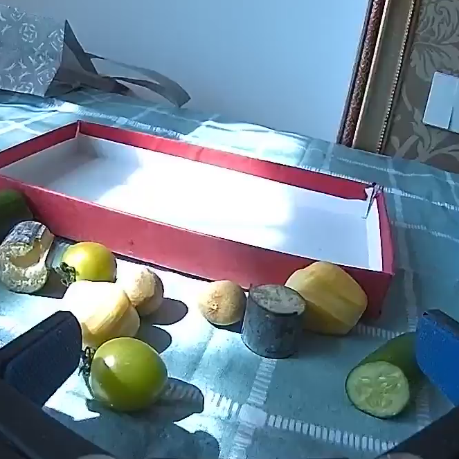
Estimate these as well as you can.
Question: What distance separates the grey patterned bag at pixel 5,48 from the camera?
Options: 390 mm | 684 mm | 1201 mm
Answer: 684 mm

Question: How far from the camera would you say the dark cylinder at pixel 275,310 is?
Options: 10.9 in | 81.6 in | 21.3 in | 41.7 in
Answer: 10.9 in

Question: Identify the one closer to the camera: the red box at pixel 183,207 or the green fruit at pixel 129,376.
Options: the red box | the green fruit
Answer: the green fruit

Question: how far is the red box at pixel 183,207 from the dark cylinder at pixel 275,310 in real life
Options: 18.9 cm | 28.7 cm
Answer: 18.9 cm

